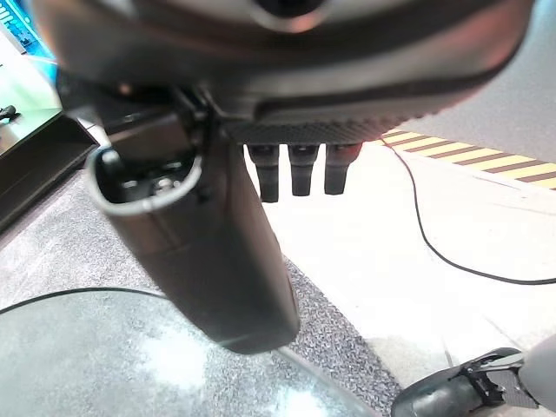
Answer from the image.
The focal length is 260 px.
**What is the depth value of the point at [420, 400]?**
Approx. 39cm

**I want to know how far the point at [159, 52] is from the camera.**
Approx. 5cm

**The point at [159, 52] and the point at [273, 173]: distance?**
Approx. 11cm

